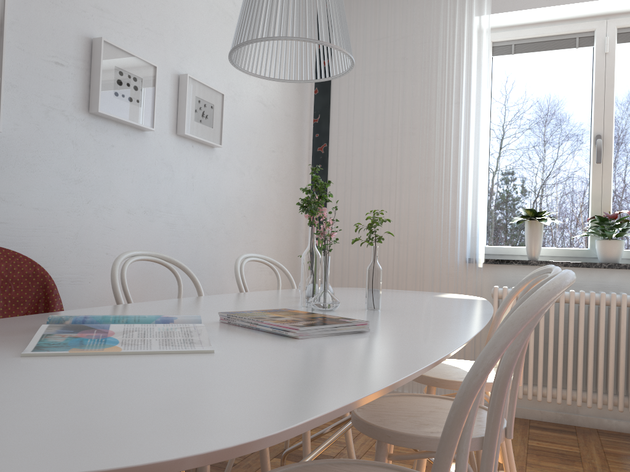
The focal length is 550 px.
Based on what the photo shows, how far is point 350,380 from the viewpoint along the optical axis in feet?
2.25

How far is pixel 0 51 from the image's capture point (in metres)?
1.60

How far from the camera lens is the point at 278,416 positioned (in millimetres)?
521

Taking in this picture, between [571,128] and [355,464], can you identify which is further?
[571,128]

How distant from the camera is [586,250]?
332 cm

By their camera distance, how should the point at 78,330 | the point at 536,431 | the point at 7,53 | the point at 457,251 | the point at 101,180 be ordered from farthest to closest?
the point at 457,251
the point at 536,431
the point at 101,180
the point at 7,53
the point at 78,330

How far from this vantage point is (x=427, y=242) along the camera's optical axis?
3399 millimetres

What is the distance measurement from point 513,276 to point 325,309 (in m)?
2.14

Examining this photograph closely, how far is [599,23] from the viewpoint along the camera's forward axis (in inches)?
131

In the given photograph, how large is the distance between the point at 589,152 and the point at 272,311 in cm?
287

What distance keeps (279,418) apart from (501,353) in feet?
0.94

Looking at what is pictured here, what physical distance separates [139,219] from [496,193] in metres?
2.34

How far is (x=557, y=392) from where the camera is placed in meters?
2.97

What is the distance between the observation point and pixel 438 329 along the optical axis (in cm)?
119

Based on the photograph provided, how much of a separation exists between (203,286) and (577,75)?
2.62 meters

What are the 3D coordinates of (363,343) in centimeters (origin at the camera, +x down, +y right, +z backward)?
(17, 9, -97)

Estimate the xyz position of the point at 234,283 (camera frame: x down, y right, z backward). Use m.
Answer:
(0.21, -0.43, -2.95)

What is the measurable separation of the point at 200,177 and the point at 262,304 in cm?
120

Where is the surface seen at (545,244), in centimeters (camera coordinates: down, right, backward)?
(0, 146, -345)

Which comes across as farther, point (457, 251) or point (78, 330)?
point (457, 251)

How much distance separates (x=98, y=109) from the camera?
1963 millimetres

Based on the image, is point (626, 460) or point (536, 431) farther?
point (536, 431)

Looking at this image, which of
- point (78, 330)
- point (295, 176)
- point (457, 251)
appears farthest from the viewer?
point (295, 176)
